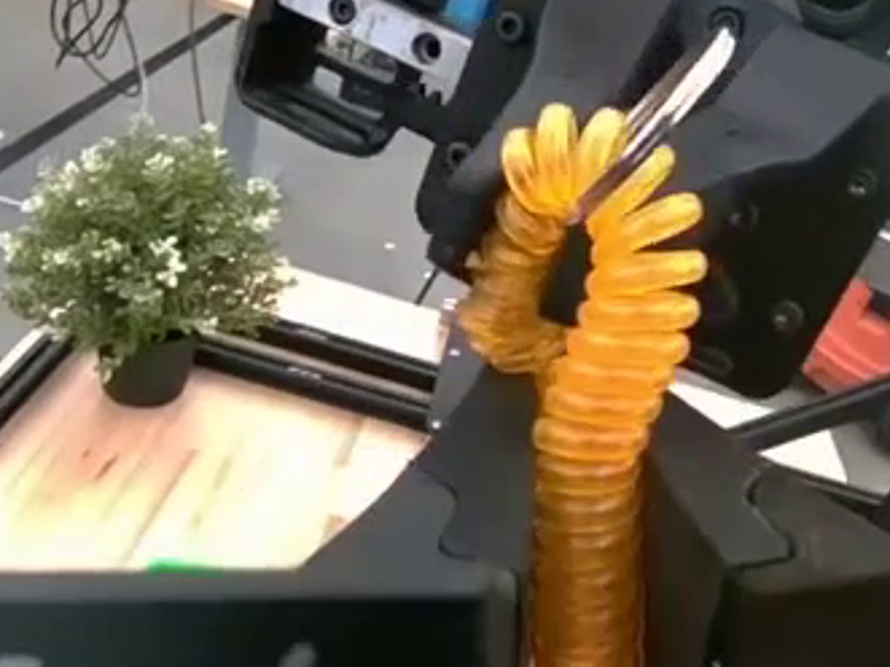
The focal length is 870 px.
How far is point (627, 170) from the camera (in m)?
0.092
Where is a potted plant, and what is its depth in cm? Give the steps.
Pixel: (143, 267)
Endpoints: (56, 166), (229, 331)
Apparent span = √((229 − 56)² + (331 − 166)²) = 239 px
True span ≈ 16.2 cm
Distance = focal length × true span / apparent span = 870 × 16.2 / 239 = 59.0 cm
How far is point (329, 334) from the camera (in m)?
0.815
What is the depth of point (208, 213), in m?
0.624
